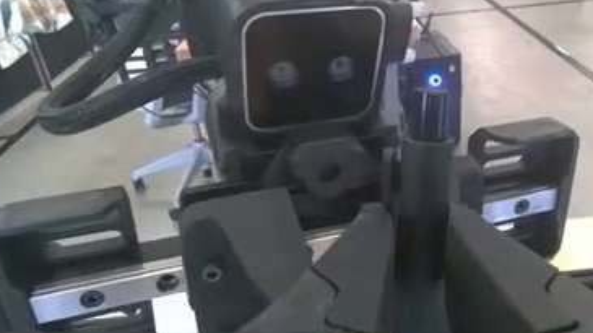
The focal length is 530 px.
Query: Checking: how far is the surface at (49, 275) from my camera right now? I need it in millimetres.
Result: 164
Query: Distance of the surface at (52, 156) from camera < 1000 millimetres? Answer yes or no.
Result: no
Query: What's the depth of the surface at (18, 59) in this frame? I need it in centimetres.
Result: 373.1
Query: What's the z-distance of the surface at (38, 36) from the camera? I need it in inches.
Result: 150.3
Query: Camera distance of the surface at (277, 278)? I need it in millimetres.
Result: 143
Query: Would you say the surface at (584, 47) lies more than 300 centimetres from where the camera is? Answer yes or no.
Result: yes
